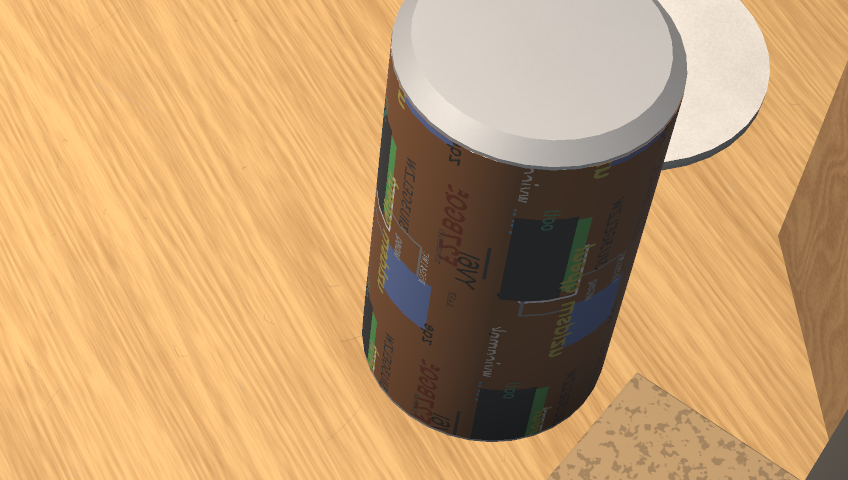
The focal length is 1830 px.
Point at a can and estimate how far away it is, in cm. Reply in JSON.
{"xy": [512, 203], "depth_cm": 39.7}
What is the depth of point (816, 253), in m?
0.499
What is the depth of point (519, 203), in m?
0.397
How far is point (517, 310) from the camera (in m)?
0.429
